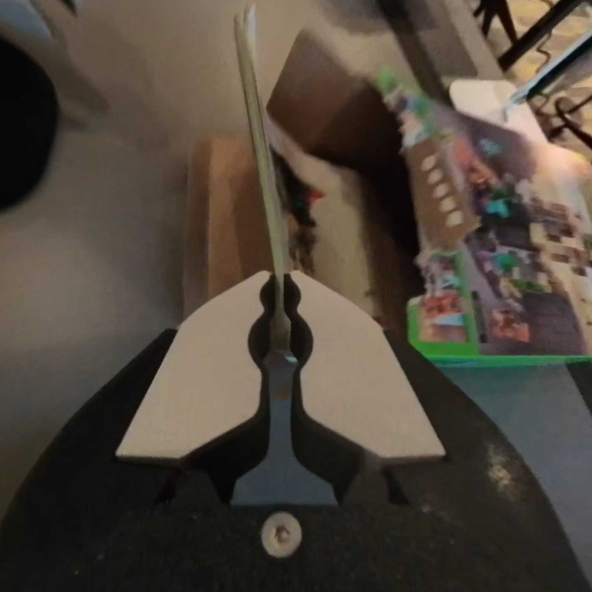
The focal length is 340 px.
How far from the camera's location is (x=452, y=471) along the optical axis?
0.205ft

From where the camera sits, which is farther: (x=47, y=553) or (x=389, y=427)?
(x=389, y=427)

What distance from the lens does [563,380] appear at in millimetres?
375

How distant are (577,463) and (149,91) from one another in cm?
51.7

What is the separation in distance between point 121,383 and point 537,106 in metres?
2.818

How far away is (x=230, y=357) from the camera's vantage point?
85mm

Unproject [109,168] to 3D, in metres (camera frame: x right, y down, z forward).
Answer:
(-0.132, -0.090, 0.234)

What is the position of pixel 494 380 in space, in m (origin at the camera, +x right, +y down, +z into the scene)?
(0.188, 0.081, 0.332)

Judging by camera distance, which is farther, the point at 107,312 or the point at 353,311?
the point at 107,312

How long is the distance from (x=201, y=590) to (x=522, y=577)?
4.3 cm

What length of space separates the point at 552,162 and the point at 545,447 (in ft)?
0.864

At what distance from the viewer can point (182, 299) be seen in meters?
0.231

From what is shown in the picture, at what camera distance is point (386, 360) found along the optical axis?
8.6cm

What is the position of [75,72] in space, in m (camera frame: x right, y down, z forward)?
(-0.162, -0.163, 0.242)

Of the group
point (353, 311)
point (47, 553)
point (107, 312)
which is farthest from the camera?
point (107, 312)

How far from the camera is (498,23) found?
2236mm

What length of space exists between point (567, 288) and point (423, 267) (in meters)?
0.137

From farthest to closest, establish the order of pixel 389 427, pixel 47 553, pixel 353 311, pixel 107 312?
1. pixel 107 312
2. pixel 353 311
3. pixel 389 427
4. pixel 47 553

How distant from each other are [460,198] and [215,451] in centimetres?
19.2

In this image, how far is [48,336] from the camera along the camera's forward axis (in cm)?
19.2

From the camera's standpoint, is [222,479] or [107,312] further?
[107,312]

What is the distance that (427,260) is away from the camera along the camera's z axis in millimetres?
206

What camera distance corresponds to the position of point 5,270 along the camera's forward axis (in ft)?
0.629
